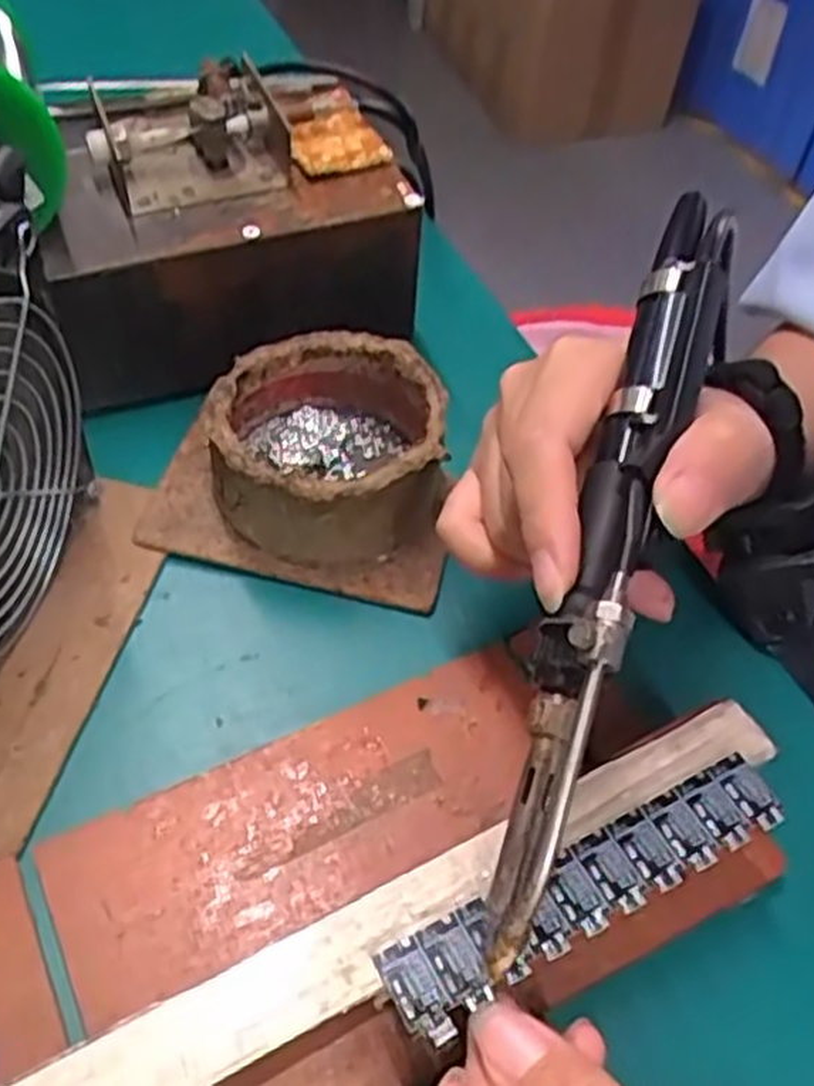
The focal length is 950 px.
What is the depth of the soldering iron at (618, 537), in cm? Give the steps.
Opposite edges: (718, 211), (493, 982)
Actual size across the view ≈ 19.4 cm
Apparent size = sqrt((718 - 493)^2 + (982 - 211)^2) = 803 px
Distance = focal length * actual size / apparent size = 950 * 19.4 / 803 = 23.0 cm
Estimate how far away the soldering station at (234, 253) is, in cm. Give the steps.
Opposite edges: (41, 238), (419, 236)
Actual size across the view ≈ 15.5 cm
Apparent size = sqrt((419 - 41)^2 + (238 - 236)^2) = 378 px
Distance = focal length * actual size / apparent size = 950 * 15.5 / 378 = 39.0 cm
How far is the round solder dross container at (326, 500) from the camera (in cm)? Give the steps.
Opposite edges: (209, 449), (446, 449)
Actual size across the view ≈ 8.6 cm
Apparent size = 446 - 209 = 237 px
Distance = focal length * actual size / apparent size = 950 * 8.6 / 237 = 34.5 cm
